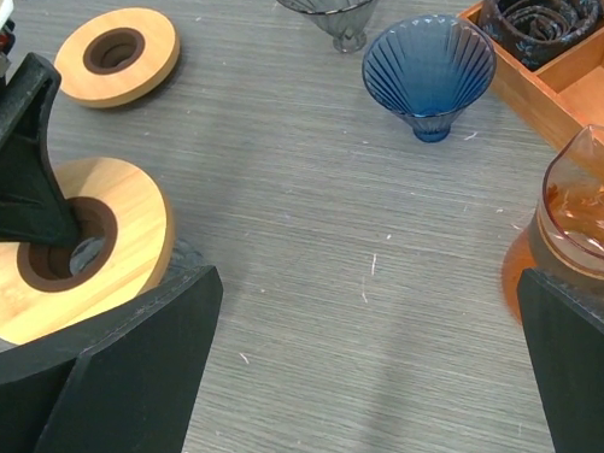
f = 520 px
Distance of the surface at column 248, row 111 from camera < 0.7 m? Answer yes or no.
Yes.
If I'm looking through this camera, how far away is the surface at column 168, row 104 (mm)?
The surface at column 168, row 104 sits about 509 mm away.
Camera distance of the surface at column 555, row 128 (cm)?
37.4 cm from the camera.
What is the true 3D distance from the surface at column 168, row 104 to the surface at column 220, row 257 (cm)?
17.5 cm or so.
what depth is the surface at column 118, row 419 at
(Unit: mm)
98 mm from the camera.
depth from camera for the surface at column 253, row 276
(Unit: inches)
Roughly 16.1 in.
